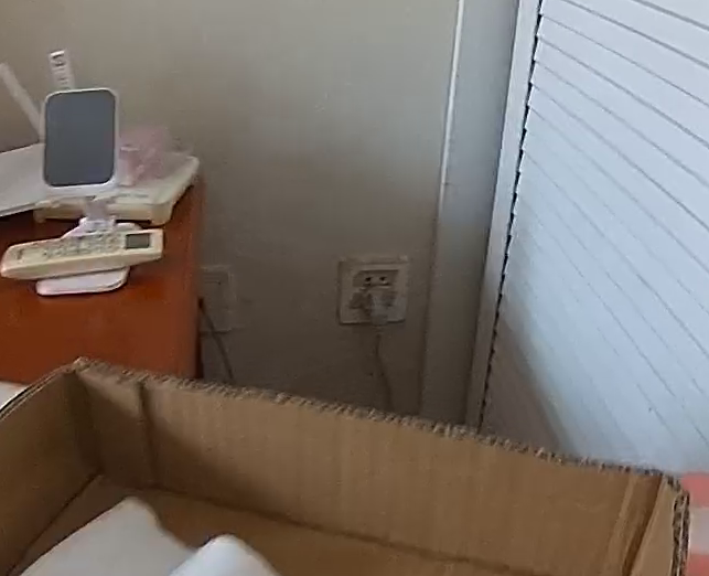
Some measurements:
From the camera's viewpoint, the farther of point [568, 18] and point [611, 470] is point [568, 18].
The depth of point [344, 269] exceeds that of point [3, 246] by 11in.
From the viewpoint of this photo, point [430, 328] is 41in away.
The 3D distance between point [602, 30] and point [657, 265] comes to 9in.
